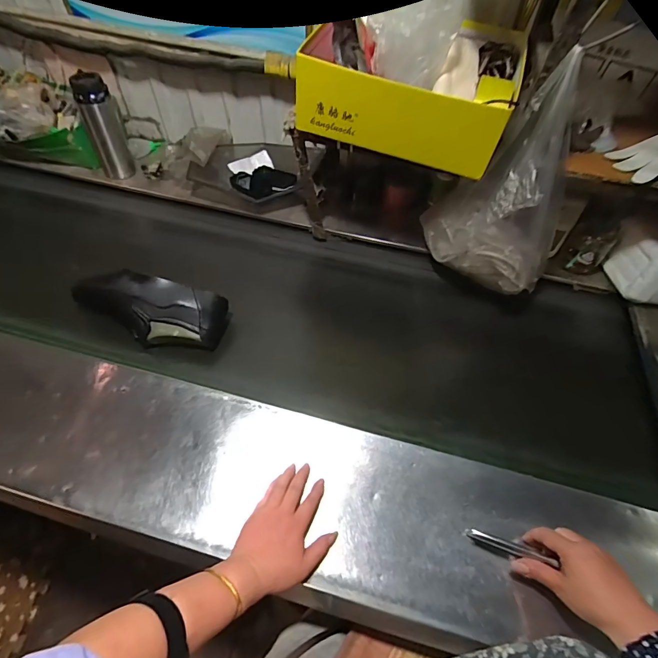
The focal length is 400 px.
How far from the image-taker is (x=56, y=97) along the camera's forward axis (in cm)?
103.1

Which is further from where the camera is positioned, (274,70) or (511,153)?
(274,70)

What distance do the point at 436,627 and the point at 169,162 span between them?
112.0cm

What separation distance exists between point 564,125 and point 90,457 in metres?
0.855

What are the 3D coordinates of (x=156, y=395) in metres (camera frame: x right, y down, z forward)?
(-0.284, 0.110, 0.652)

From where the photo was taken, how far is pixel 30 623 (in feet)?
3.646

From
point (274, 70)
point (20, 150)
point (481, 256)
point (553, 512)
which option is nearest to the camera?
point (553, 512)

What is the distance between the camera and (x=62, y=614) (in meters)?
1.134

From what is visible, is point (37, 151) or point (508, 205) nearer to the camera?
point (508, 205)

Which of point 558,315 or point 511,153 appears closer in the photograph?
point 511,153

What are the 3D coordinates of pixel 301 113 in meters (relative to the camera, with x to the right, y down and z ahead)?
(-0.046, -0.367, 0.675)

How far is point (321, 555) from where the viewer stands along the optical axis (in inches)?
20.64

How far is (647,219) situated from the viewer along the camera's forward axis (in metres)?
0.773

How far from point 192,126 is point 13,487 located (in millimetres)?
948

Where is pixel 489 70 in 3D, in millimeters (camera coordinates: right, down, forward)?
(269, -432, 663)

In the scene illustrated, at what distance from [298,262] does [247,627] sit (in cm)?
101.9

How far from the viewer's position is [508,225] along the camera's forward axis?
0.678 metres

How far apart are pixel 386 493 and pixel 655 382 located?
589mm

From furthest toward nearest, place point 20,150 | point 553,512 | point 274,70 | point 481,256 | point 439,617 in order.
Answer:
point 20,150
point 274,70
point 481,256
point 553,512
point 439,617

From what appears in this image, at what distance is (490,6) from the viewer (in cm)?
70.3

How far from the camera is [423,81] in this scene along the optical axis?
635 mm

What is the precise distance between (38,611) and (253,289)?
3.697ft

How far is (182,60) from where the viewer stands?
92.1cm
